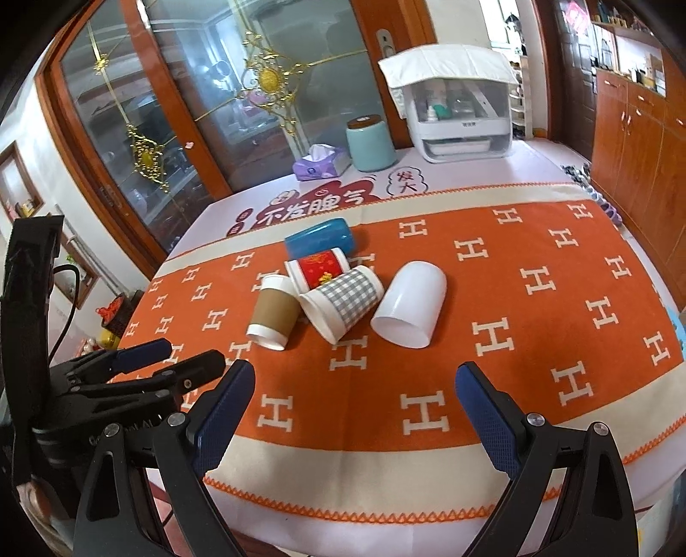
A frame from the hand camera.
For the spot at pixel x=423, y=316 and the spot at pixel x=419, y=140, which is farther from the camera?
The spot at pixel x=419, y=140.
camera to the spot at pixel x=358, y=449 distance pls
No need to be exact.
9 inches.
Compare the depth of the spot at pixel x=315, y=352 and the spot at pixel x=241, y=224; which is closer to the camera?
The spot at pixel x=315, y=352.
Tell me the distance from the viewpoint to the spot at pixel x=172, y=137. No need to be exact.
28 inches.
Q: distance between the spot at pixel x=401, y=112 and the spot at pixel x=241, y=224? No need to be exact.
22 inches.
